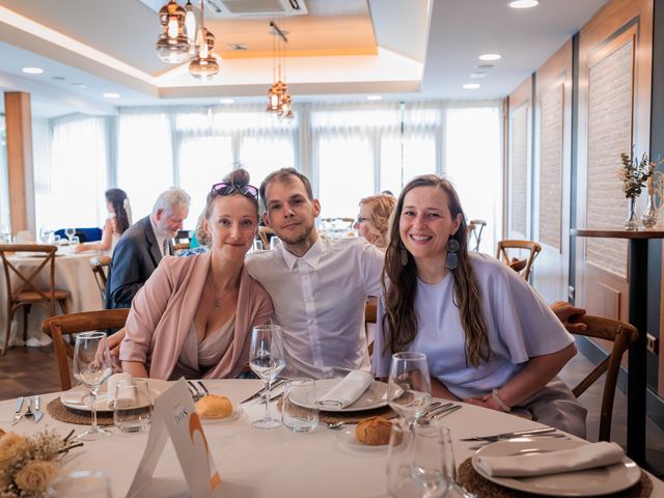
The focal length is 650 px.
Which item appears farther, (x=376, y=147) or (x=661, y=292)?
(x=376, y=147)

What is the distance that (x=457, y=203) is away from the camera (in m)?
2.20

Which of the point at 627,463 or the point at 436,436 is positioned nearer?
the point at 436,436

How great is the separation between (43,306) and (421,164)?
7117 mm

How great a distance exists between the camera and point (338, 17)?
851cm

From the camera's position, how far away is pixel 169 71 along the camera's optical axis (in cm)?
1070

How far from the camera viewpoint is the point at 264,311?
90.7 inches

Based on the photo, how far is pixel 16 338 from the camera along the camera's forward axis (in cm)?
631

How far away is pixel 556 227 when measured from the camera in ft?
22.9

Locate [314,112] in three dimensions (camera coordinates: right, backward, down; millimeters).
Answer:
(-302, -11531, -2409)

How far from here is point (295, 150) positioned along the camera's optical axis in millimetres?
11672

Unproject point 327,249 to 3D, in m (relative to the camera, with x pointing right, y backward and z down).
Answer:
(-0.02, -2.51, 0.00)

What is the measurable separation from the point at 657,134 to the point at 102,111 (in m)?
9.76

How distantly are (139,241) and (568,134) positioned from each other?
14.5 feet

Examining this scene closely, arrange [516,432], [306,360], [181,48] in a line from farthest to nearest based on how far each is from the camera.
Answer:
[181,48] → [306,360] → [516,432]

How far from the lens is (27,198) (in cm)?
914

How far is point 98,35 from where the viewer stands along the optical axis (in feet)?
27.0

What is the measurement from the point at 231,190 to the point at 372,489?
1412 millimetres

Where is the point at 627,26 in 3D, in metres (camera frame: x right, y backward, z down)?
(2.11, -4.67, -1.59)

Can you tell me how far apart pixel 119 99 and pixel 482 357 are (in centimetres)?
1016

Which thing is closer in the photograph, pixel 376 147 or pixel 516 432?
pixel 516 432

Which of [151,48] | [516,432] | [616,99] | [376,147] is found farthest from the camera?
[376,147]

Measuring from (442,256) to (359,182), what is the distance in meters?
9.53
